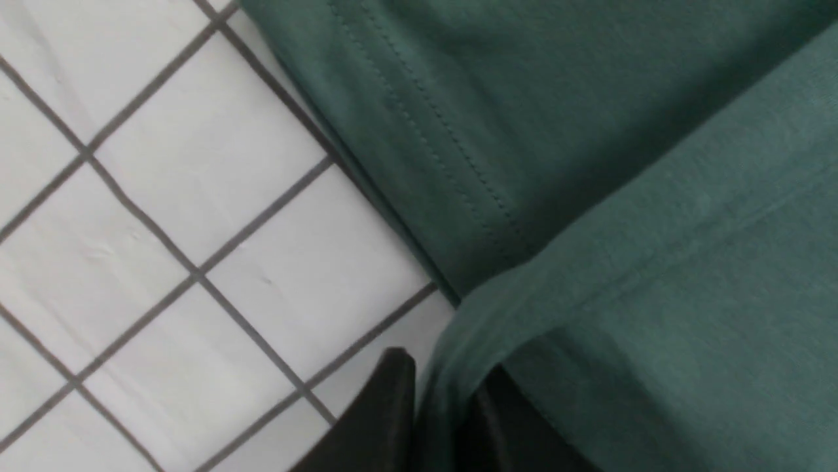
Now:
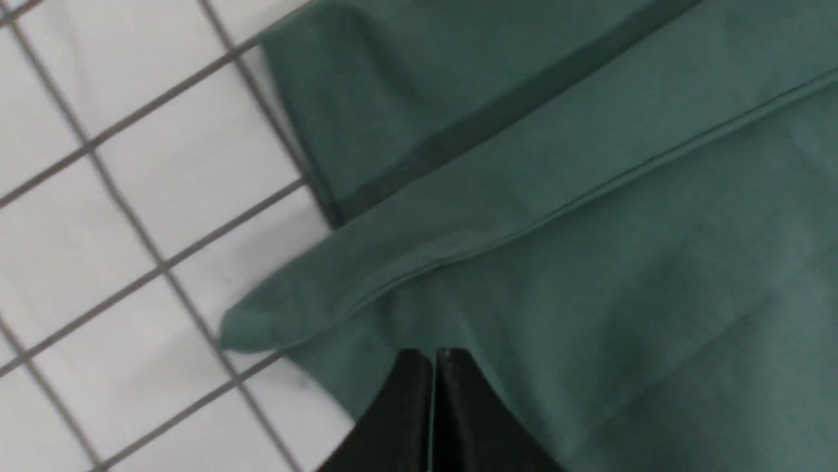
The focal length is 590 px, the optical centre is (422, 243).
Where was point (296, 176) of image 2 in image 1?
[321, 154]
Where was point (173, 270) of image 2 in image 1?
[208, 276]
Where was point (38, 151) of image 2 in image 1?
[37, 167]
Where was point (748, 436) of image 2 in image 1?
out of view
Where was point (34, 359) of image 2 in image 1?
[84, 381]
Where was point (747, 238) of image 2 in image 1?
out of view
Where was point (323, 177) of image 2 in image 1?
[349, 150]
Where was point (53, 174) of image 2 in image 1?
[58, 190]
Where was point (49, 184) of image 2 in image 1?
[57, 201]
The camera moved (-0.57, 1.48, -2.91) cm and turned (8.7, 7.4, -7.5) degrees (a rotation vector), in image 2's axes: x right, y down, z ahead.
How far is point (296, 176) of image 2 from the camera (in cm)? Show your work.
Match in image 1: (321, 154)
Lens distortion: small
Without the rotation = (321, 154) rotated by (-8.7, -7.4, 7.5) degrees = (249, 225)
Parallax in y = 225 - 176 = 49 px
Pixels from centre = 225 - 243 = -18 px
Depth = (focal length * move down - pixels from centre * move ahead) / parallax = (590 * 1.48 - (-18) * (-2.91)) / 49 = (873.2 - 52.38) / 49 = 820.82 / 49 = 16.8 cm
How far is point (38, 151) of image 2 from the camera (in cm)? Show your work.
Match in image 1: (37, 167)
Lens distortion: small
Without the rotation = (37, 167) rotated by (-8.7, -7.4, 7.5) degrees = (-66, 195)
Parallax in x = -66 - 38 = -104 px
Pixels from centre = -66 - 422 = -488 px
Depth = (focal length * move right - pixels from centre * move ahead) / parallax = (590 * (-0.57) - (-488) * (-2.91)) / (-104) = (-336.3 - 1420.08) / (-104) = -1756.38 / (-104) = 16.9 cm
